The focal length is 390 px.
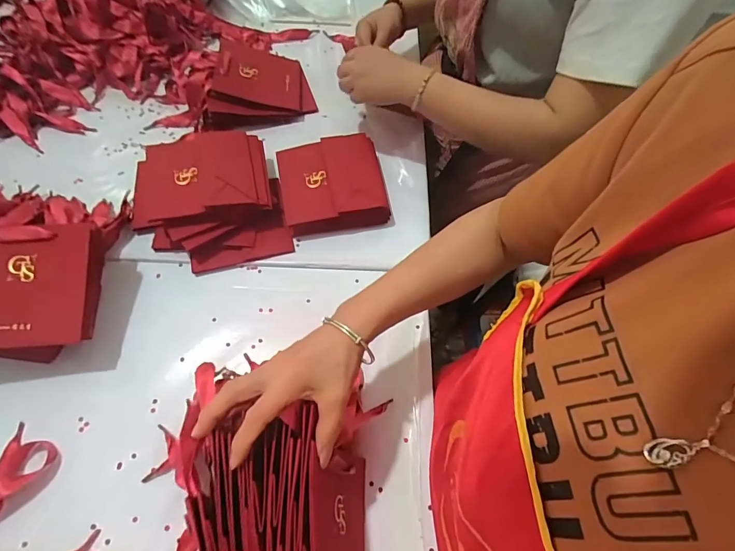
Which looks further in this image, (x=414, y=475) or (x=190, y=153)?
(x=190, y=153)

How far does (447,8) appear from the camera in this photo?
0.591 metres

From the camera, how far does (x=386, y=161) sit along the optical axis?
0.639 m

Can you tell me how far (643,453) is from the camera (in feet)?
0.503

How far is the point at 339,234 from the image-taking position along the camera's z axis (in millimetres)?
568

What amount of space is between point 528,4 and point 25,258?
0.669 metres

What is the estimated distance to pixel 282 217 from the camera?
1.815ft

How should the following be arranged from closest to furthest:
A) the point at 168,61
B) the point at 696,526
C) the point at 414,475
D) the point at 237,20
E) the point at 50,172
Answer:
1. the point at 696,526
2. the point at 414,475
3. the point at 50,172
4. the point at 168,61
5. the point at 237,20

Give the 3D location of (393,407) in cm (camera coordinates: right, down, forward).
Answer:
(3.0, 15.5, 45.9)

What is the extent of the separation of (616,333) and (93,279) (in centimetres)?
52.3

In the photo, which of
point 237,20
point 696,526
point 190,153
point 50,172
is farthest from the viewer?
point 237,20

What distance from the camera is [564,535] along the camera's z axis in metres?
0.164

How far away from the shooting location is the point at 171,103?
0.687m

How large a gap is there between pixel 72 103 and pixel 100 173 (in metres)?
0.160

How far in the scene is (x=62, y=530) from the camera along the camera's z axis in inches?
15.48

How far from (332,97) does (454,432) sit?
2.090 ft

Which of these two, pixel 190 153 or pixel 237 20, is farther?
pixel 237 20

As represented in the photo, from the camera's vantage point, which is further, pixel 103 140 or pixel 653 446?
pixel 103 140

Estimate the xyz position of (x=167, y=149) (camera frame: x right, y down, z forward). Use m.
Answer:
(-0.290, -0.182, 0.570)

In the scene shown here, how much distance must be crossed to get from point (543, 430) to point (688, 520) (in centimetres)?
5.7

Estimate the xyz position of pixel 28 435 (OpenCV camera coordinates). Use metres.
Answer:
(-0.368, 0.174, 0.427)

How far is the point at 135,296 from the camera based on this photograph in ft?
1.703

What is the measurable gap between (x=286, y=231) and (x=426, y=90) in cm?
26.7
